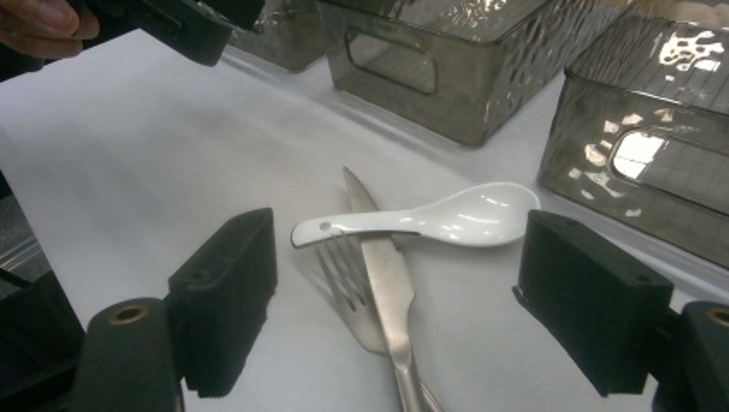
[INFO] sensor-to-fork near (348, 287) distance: 7.8 inches
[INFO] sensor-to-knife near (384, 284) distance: 7.3 inches
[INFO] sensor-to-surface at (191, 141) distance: 12.0 inches
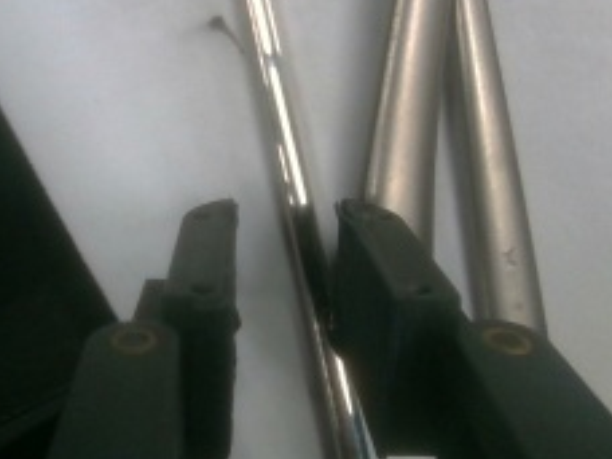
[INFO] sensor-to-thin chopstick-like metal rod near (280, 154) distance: 4.7 inches
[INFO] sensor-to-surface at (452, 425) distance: 2.7 inches
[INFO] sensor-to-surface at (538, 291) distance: 5.0 inches
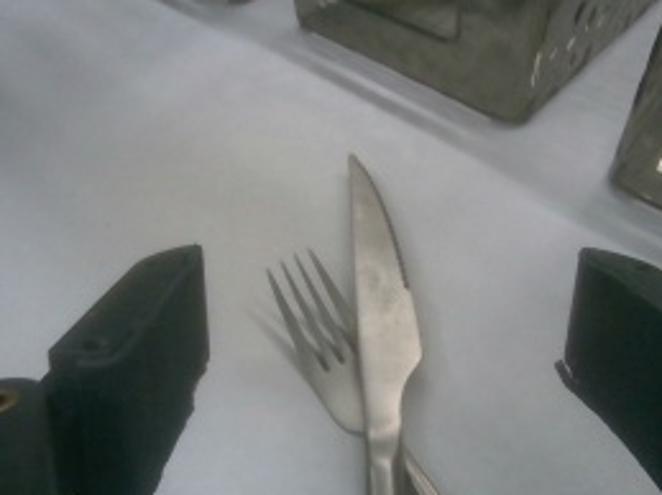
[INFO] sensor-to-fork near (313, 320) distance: 7.8 inches
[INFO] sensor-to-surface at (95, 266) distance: 9.0 inches
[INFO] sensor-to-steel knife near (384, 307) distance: 7.5 inches
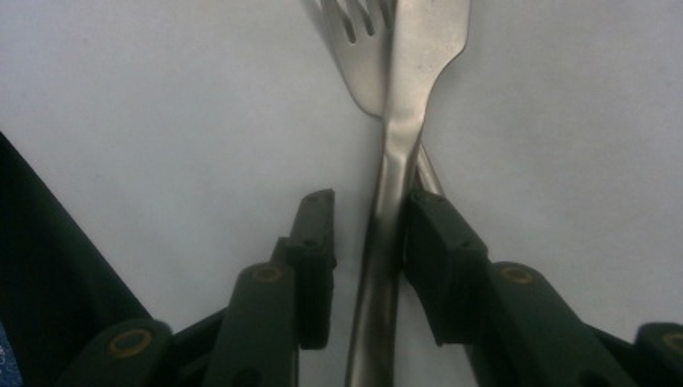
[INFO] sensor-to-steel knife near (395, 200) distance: 3.5 inches
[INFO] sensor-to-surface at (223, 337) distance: 2.1 inches
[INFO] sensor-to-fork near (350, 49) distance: 4.2 inches
